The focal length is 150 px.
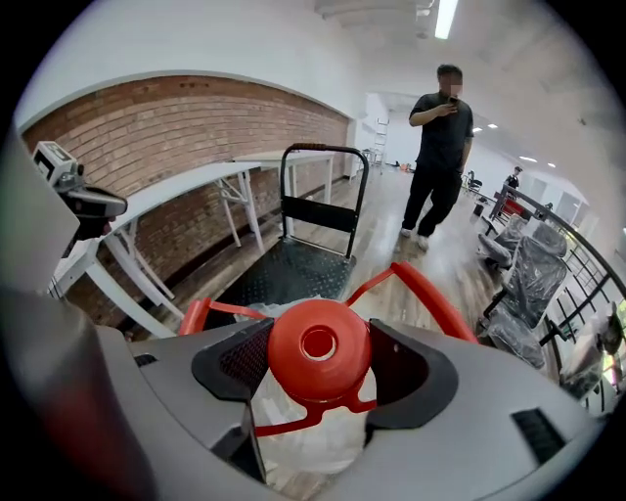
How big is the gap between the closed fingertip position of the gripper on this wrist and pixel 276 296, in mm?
703

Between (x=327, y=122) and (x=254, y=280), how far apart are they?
103.47 inches

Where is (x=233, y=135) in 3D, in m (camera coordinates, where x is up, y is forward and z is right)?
(0.958, 0.950, -0.703)

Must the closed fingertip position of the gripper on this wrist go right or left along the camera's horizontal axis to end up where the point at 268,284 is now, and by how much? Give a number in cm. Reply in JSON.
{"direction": "left", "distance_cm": 27.2}

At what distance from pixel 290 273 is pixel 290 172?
139.1 cm

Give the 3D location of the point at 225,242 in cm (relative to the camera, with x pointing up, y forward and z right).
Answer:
(7.8, 129.3, -89.0)

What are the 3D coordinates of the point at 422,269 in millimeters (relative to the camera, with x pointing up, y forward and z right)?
(-174, 1160, 937)

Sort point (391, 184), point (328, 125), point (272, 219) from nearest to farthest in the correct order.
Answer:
point (272, 219) < point (328, 125) < point (391, 184)

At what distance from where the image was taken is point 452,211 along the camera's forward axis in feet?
7.883

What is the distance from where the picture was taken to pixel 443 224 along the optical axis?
1909mm

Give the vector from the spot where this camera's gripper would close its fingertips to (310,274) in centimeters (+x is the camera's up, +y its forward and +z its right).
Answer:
(-9.3, 76.9, -3.4)

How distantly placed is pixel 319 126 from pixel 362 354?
266.2cm

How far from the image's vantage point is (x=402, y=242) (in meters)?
1.471

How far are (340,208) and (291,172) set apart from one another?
4.123 feet

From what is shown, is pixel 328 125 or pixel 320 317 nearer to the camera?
pixel 320 317

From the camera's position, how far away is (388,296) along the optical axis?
3.147ft

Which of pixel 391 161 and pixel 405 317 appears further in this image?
pixel 391 161

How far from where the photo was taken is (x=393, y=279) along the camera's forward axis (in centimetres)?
107.5

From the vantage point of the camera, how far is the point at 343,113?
210.0 centimetres

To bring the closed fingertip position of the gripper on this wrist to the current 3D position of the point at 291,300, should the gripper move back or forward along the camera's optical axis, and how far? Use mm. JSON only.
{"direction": "forward", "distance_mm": 630}

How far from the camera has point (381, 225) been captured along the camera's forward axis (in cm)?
173.3

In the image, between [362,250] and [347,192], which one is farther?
[347,192]

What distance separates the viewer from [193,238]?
39.06 inches

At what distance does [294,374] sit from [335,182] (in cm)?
354.8

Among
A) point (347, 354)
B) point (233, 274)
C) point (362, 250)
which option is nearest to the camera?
point (347, 354)

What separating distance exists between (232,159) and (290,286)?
1164 mm

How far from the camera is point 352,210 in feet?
2.475
